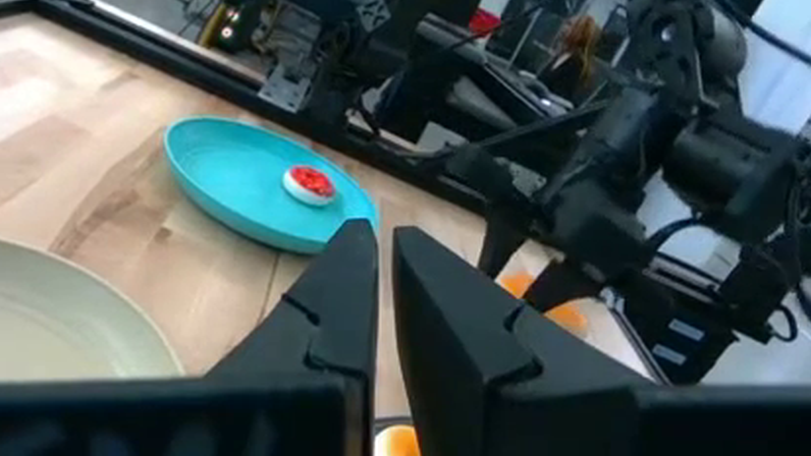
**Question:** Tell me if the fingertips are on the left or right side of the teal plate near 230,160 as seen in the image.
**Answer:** Right

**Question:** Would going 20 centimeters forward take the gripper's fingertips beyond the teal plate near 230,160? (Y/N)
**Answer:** N

